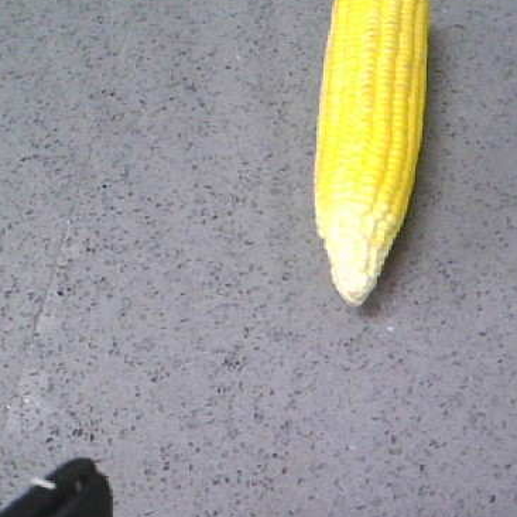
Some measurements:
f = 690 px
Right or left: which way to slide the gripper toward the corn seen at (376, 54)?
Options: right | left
right
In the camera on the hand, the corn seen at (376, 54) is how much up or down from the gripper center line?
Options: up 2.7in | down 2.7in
up 2.7in
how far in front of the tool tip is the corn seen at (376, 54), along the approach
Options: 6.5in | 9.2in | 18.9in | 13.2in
9.2in
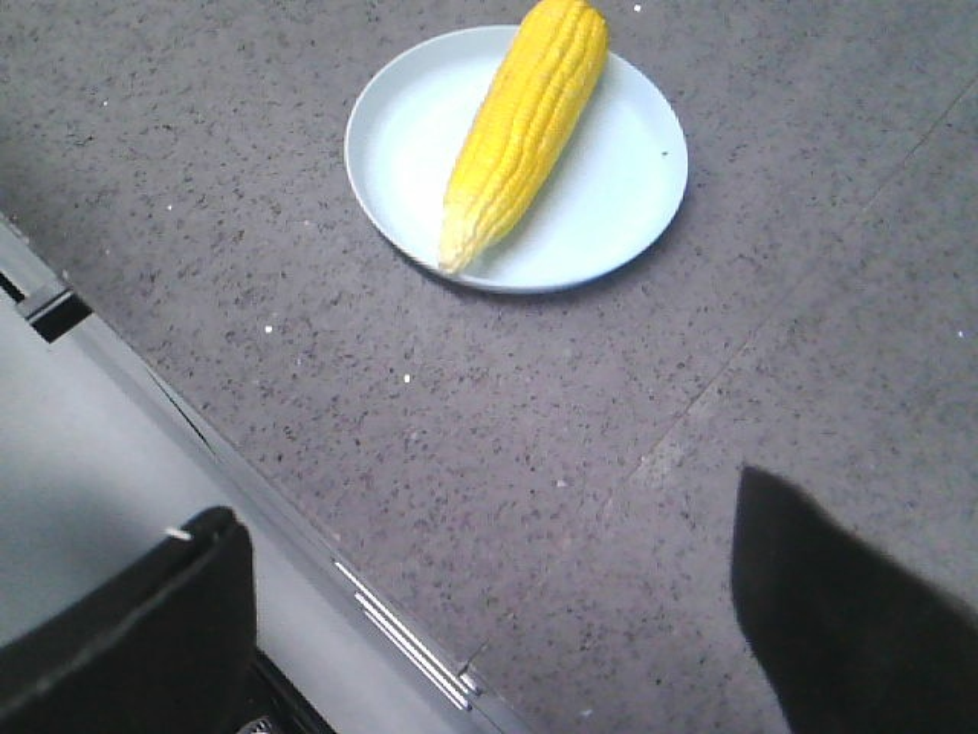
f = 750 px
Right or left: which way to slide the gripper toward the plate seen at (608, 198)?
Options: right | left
right
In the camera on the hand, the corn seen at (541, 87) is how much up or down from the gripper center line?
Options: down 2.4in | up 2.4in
up 2.4in
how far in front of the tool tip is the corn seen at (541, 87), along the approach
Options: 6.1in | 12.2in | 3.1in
12.2in
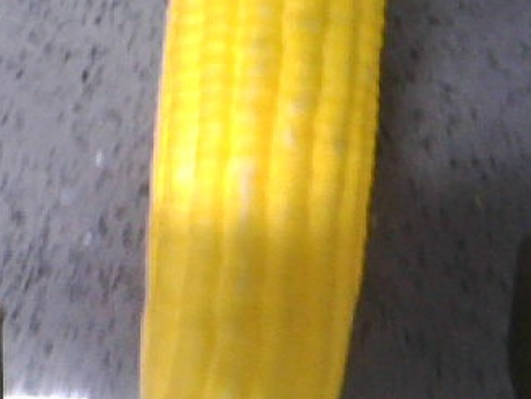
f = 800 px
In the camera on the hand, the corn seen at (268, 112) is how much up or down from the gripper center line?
up 0.6in
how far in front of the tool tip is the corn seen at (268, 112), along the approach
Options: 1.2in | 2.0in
2.0in
